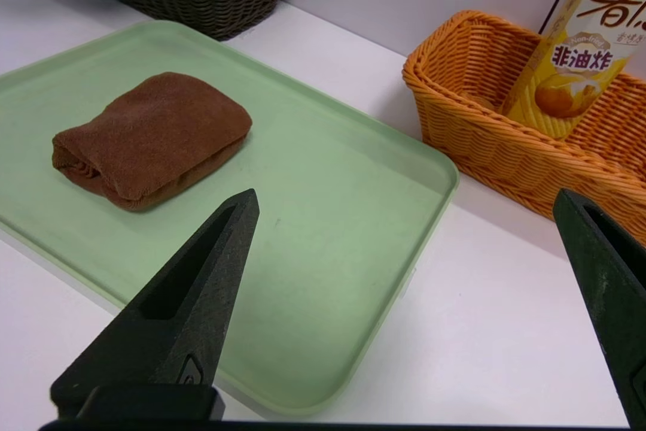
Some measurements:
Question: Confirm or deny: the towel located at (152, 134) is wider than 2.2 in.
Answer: Yes

